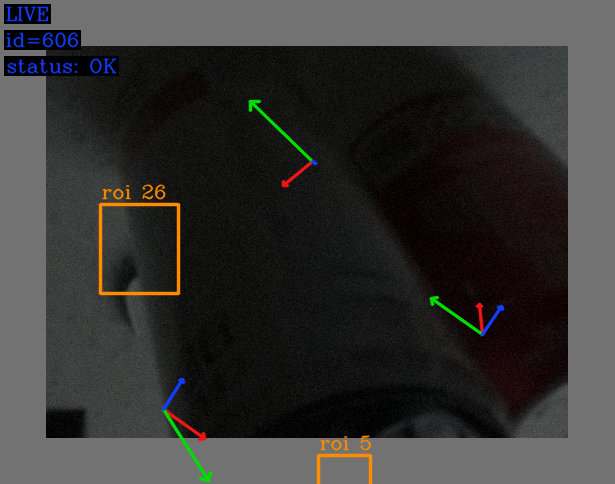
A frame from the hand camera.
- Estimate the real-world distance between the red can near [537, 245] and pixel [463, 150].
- about 4.5 centimeters
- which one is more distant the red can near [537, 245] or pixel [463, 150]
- pixel [463, 150]
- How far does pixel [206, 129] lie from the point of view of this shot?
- about 21.1 centimeters
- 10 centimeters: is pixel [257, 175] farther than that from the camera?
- yes
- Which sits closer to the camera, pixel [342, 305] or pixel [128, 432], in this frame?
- pixel [342, 305]
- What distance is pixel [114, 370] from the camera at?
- about 31.9 centimeters
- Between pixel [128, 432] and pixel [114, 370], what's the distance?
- about 3.2 centimeters
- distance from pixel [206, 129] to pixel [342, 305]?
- about 7.2 centimeters
